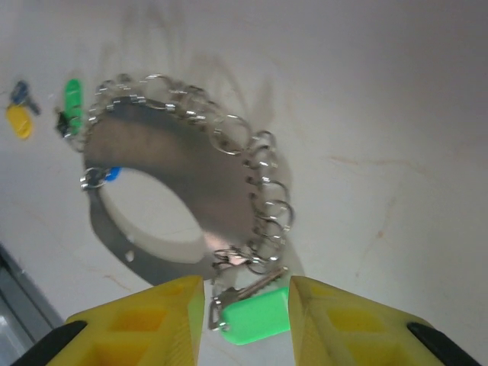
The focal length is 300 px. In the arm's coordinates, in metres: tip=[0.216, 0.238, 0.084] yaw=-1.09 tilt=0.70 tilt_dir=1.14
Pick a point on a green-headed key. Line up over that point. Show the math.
Green-headed key: pixel (259, 316)
Spot straight below the gripper: (308, 255)
Offset right in the picture ~ -0.022 m
Offset up in the picture ~ -0.031 m
Picture right, in the arm's axes = (cos(yaw), sin(yaw)) = (cos(-1.09), sin(-1.09)) = (0.462, -0.887)
Picture up, in the arm's axes = (-sin(yaw), cos(yaw)) = (0.887, 0.462)
Move = offset right * picture right + offset up * picture up = -0.022 * (0.462, -0.887) + (-0.031) * (0.887, 0.462) = (-0.038, 0.005) m
New position = tip + move = (0.216, 0.238) + (-0.038, 0.005) = (0.178, 0.243) m
Length of the move = sqrt((-0.038)**2 + 0.005**2) = 0.038 m
Already lined up (within 0.02 m)? 0.038 >= 0.02, so no
